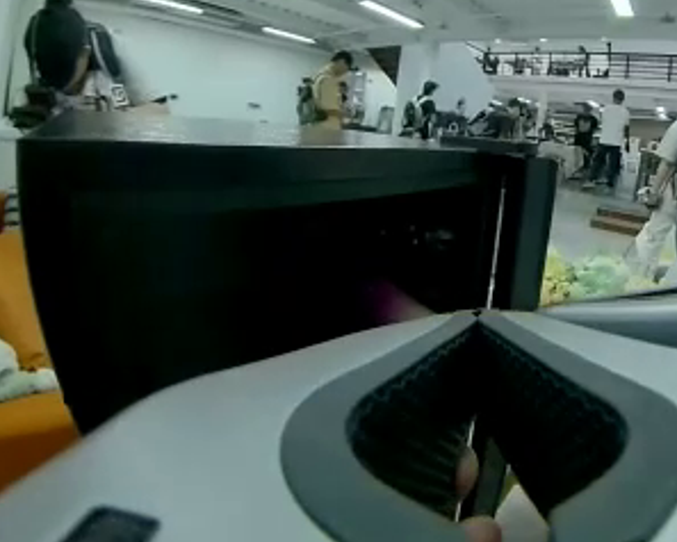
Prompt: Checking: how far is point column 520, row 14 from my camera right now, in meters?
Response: 3.288

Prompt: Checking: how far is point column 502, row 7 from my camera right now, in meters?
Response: 3.270

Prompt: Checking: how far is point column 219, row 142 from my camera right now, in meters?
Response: 0.168

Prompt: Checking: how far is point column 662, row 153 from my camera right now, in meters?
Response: 1.422

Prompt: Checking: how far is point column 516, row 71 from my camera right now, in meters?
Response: 3.810

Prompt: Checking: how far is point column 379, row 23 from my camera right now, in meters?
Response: 4.200

